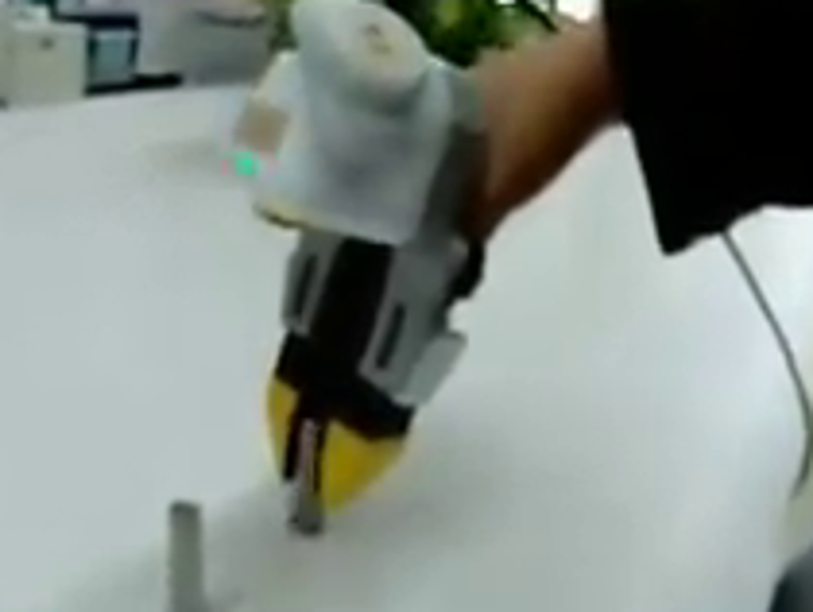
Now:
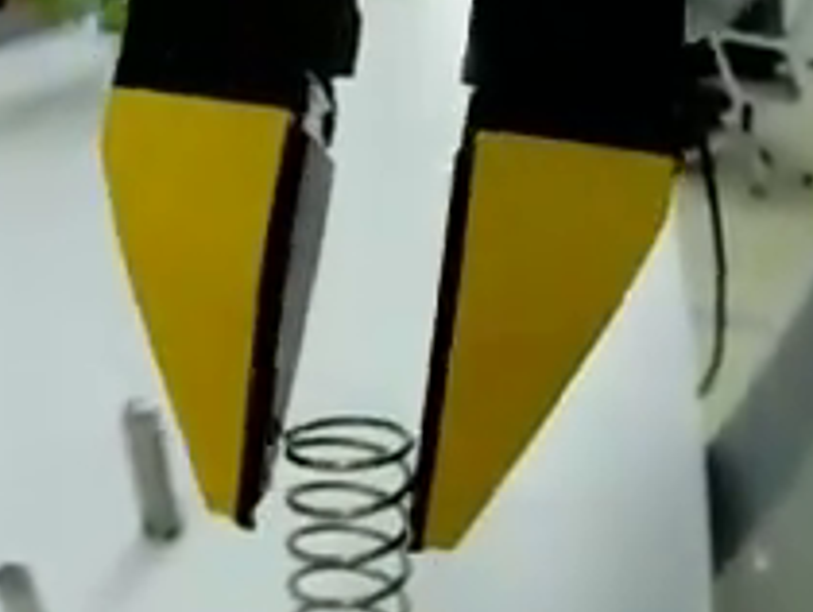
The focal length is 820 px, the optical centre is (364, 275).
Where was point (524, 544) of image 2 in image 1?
[596, 608]
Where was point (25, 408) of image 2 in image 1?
[211, 404]
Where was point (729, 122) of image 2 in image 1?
out of view
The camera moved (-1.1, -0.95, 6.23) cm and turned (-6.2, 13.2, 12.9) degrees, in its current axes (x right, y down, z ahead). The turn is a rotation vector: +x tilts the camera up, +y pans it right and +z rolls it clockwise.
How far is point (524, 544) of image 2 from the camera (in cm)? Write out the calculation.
In image 1: (596, 608)
Lens distortion: too large to triangulate
Depth by eye ≈ 28.0 cm
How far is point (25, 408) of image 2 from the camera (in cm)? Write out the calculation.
In image 1: (211, 404)
Lens distortion: too large to triangulate
Depth by eye ≈ 36.2 cm
